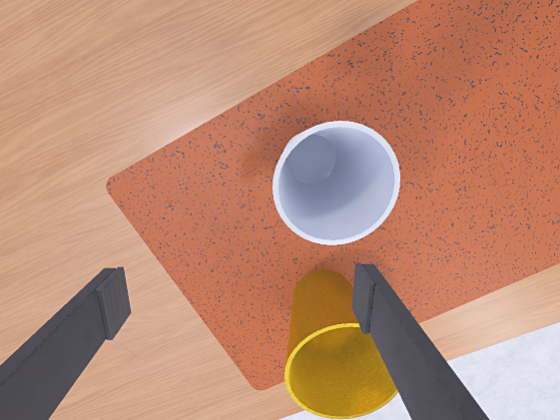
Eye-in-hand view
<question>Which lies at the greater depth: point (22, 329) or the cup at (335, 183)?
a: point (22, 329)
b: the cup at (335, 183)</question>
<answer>a</answer>
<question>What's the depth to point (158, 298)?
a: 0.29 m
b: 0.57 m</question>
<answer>a</answer>
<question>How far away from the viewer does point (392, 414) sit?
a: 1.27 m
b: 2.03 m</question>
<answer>a</answer>
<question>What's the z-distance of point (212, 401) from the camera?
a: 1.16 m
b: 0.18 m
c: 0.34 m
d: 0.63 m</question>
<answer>c</answer>
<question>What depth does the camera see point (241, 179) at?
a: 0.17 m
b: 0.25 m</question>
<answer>b</answer>
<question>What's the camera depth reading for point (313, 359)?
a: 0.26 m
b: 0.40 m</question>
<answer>a</answer>
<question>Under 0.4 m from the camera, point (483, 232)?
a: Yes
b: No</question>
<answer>a</answer>
